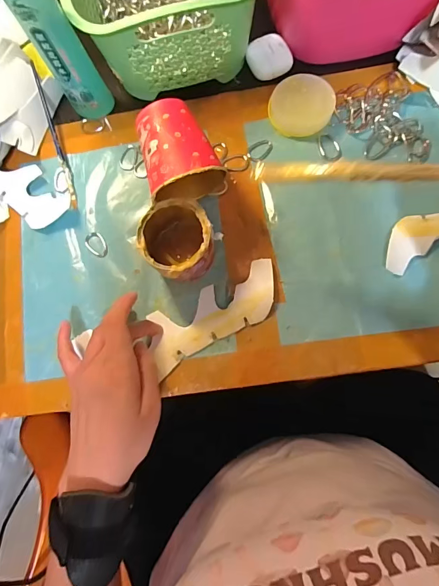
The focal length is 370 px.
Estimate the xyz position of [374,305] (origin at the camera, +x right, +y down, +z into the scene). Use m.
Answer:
(0.149, 0.010, 0.369)

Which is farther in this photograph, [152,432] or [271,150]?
[271,150]

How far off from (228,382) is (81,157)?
30.0 centimetres

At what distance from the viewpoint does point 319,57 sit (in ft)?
1.29

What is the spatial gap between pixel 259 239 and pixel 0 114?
0.30 metres

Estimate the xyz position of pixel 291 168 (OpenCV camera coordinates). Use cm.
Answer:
(5.0, -8.7, 25.2)

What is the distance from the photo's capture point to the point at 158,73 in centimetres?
36.1

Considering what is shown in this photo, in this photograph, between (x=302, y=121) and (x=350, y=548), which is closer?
(x=350, y=548)

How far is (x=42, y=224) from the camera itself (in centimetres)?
40.0

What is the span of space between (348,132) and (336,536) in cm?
36.2

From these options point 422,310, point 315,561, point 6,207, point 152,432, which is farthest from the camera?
point 6,207

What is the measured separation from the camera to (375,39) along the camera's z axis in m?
0.37

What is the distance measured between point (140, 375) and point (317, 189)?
0.25m

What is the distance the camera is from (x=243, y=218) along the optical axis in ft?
1.28

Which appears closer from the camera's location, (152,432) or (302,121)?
(152,432)

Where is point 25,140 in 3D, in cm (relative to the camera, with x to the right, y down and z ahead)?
(-21.6, -17.0, 38.7)

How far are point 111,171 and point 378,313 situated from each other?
321mm

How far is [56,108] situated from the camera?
0.41m

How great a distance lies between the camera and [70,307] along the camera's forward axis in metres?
0.39

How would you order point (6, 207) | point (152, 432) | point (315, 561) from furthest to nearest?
1. point (6, 207)
2. point (152, 432)
3. point (315, 561)

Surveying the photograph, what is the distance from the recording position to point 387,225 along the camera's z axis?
1.240 ft

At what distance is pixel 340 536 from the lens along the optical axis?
0.25 m

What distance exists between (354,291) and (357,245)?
0.155 ft
